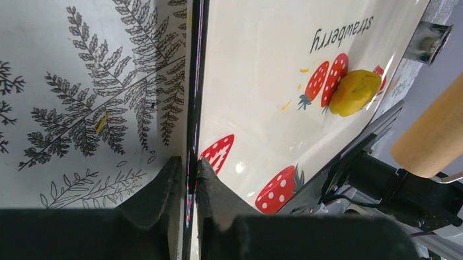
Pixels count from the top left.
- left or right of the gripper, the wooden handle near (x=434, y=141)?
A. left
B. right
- B. right
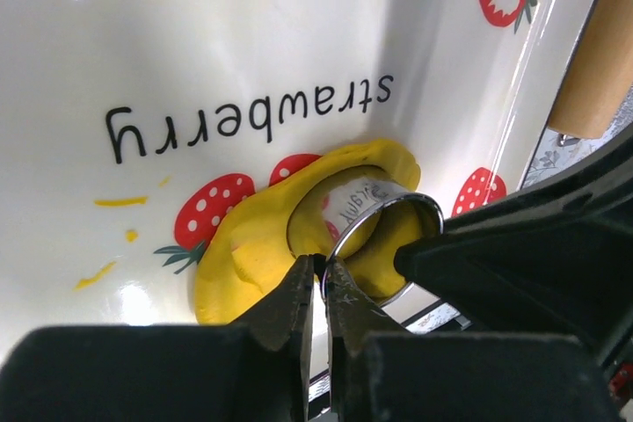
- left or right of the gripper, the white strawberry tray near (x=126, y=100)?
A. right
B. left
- B. left
